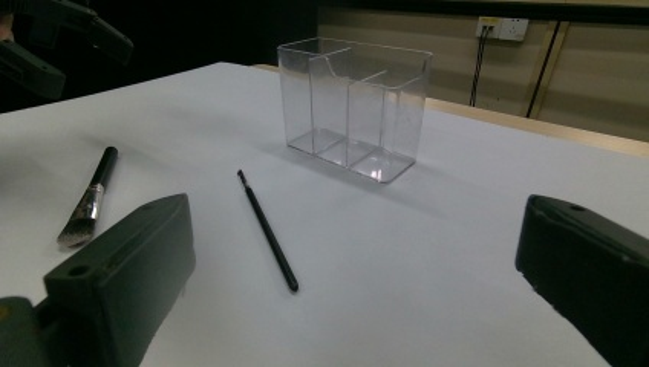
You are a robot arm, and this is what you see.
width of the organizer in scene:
131 millimeters
